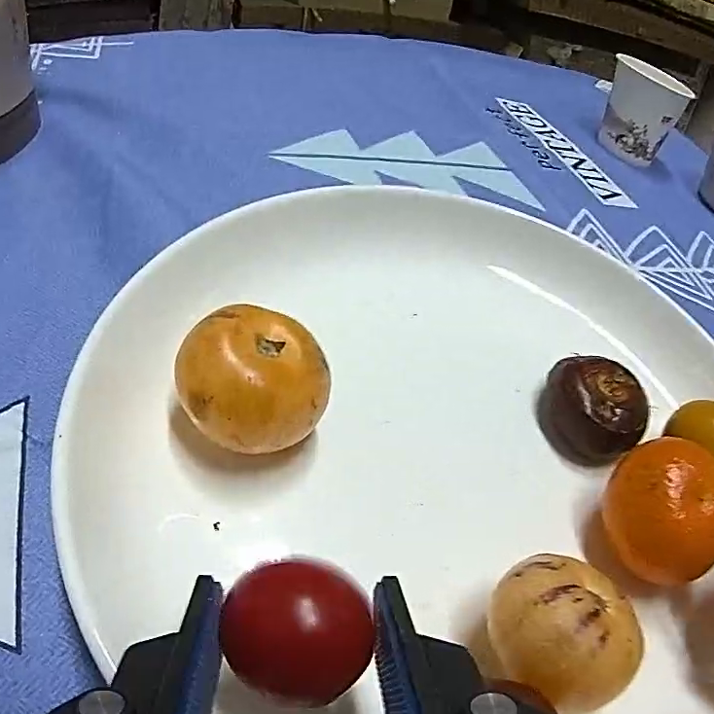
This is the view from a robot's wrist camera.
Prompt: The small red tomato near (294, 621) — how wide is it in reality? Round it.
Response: Looks like 3 cm.

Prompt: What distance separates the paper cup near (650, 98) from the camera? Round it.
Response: The depth is 36 cm.

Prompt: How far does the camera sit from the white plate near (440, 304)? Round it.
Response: It's roughly 24 cm from the lens.

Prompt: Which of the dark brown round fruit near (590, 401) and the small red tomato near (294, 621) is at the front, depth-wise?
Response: The small red tomato, I think.

